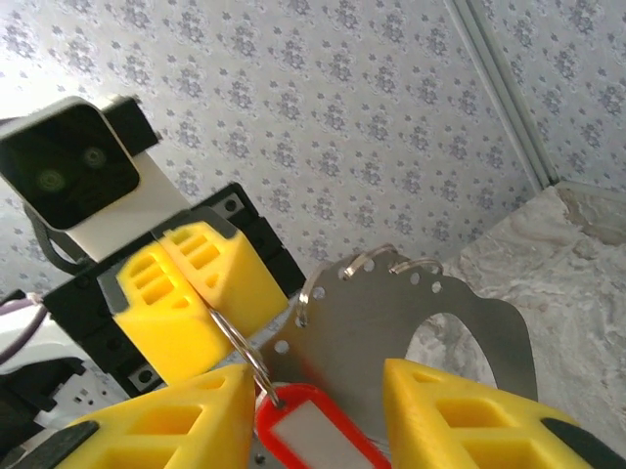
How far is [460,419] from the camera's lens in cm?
7.3

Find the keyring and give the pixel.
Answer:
(233, 333)

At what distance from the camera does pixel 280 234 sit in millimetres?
759

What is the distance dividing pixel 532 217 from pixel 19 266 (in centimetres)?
95.7

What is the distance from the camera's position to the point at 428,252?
82.5 cm

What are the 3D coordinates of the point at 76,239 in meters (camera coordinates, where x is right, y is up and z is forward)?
(-0.103, -0.002, 0.165)

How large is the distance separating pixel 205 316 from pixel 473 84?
775 millimetres

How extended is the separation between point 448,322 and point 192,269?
1.925 ft

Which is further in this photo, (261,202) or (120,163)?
(261,202)

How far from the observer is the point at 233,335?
111mm

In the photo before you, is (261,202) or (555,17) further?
(261,202)

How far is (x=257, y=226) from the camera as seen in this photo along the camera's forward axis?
0.199 m

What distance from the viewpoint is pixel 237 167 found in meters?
0.706

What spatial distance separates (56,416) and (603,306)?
26.89 inches

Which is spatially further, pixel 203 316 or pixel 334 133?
pixel 334 133

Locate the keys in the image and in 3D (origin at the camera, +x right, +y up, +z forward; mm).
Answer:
[315, 428], at (0, -50, 99)

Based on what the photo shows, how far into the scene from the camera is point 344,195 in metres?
0.756

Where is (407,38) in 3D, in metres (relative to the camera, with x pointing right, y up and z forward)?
(0.169, 0.357, 0.689)

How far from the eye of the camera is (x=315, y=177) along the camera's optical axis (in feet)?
2.414

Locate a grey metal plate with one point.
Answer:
(391, 313)
